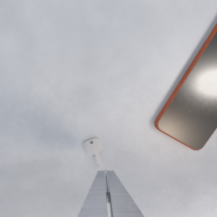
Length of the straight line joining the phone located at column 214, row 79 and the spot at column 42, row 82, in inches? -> 7.6 inches
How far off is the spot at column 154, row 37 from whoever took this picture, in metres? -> 0.213 metres
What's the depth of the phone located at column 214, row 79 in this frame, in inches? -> 8.9 inches
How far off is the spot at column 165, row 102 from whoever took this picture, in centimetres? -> 22.8 centimetres
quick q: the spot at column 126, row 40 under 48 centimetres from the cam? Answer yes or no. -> Yes
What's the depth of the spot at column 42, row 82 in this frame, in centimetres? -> 19.9 centimetres
